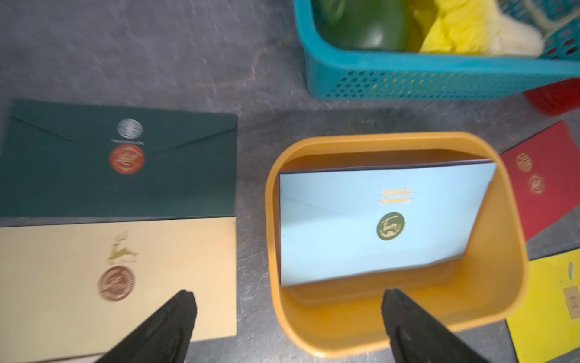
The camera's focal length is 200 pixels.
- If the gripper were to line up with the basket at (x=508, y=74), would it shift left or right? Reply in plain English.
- Right, no doubt.
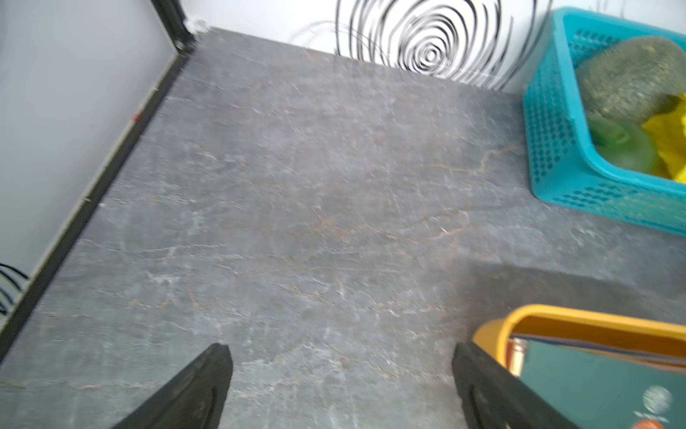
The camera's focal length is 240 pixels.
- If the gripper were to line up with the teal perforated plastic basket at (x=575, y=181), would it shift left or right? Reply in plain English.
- Right, no doubt.
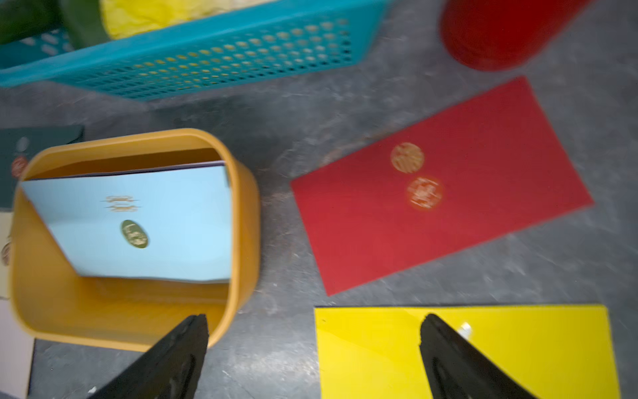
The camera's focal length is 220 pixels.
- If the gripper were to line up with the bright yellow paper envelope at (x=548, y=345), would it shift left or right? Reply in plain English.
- Right, no doubt.
